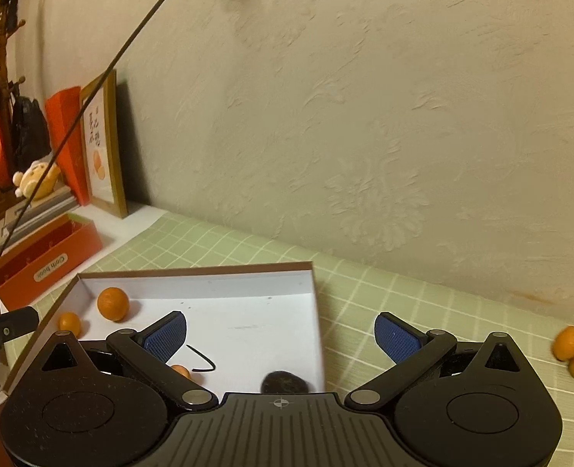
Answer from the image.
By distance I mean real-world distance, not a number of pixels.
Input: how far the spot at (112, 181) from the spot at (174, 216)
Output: about 7 inches
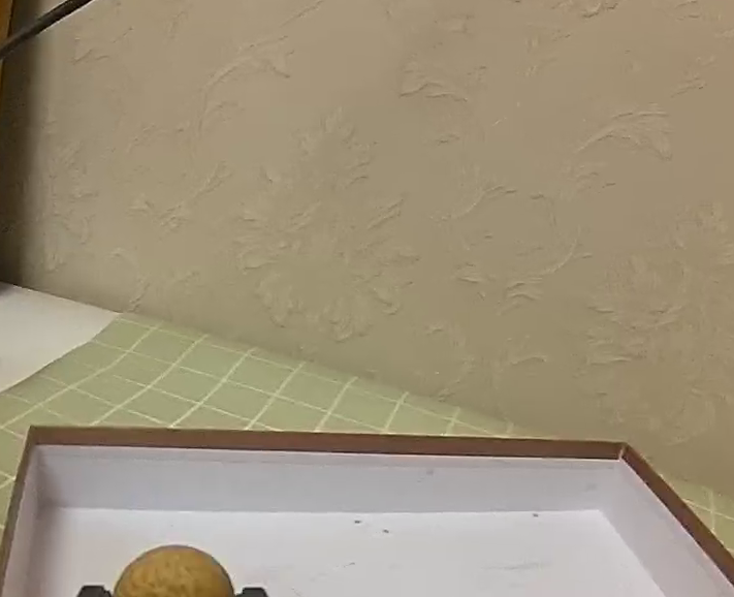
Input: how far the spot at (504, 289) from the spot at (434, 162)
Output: about 4 inches
